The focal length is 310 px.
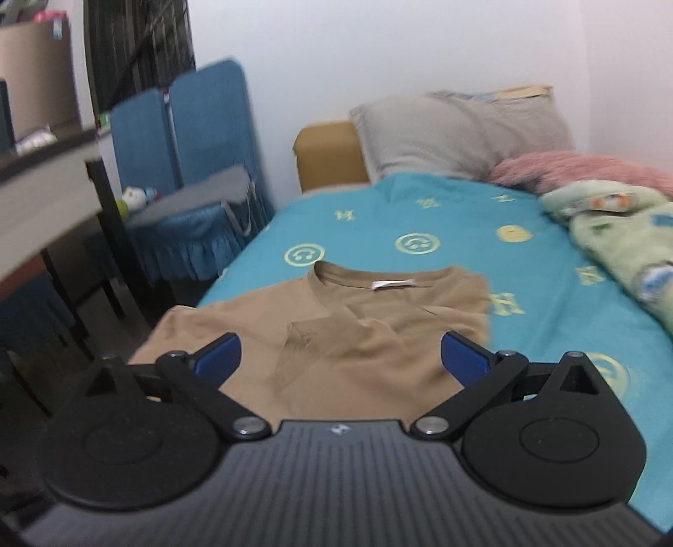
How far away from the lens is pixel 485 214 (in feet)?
2.048

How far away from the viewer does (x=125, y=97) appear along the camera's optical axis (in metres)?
1.173

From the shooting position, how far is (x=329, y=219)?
0.694m

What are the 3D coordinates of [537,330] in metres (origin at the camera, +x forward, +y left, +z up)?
(0.323, -0.235, -0.081)

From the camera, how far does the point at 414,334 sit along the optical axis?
30.7cm

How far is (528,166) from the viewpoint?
2.171 ft

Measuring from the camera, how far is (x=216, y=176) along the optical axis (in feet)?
3.661

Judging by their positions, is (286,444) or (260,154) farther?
(260,154)

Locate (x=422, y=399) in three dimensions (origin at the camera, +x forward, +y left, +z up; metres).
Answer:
(0.241, -0.067, -0.115)

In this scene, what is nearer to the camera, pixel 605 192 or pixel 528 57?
pixel 605 192

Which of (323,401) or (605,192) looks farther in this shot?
(605,192)

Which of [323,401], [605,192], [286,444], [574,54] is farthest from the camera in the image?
[574,54]

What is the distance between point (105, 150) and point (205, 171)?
753mm

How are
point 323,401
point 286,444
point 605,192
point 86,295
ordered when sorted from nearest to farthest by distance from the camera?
point 286,444, point 323,401, point 605,192, point 86,295

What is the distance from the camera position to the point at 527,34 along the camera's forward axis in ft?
2.356

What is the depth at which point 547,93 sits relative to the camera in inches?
30.28

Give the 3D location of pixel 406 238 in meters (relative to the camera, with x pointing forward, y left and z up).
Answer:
(0.566, -0.114, 0.045)

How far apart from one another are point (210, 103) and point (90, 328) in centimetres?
115.2

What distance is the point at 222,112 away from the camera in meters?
1.035

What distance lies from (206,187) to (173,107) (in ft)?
1.366

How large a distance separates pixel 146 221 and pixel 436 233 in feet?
2.840

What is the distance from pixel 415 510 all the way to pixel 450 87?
1106mm

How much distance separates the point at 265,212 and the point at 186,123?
508 mm
